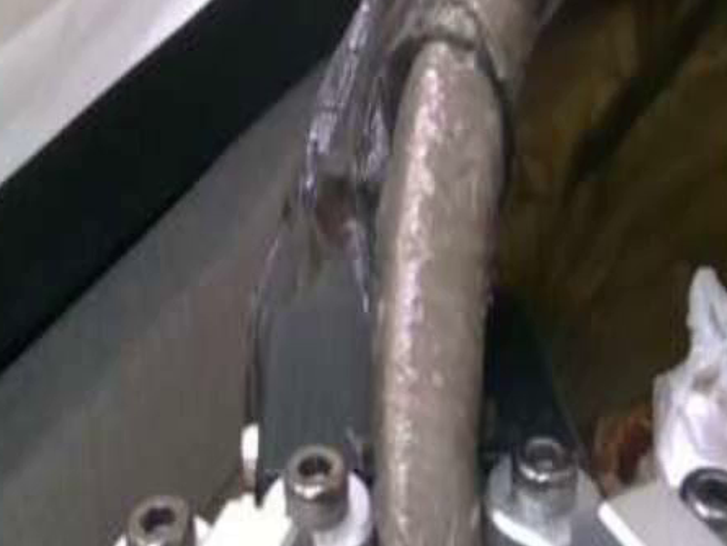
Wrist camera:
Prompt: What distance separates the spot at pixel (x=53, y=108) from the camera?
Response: Approx. 30.4 centimeters

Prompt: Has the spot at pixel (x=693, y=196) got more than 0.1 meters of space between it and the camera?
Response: Yes

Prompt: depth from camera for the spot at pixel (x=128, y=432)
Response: Approx. 40.6 centimeters

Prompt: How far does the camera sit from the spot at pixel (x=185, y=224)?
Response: Approx. 44.9 centimeters

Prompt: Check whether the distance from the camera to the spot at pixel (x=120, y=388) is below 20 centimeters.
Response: No

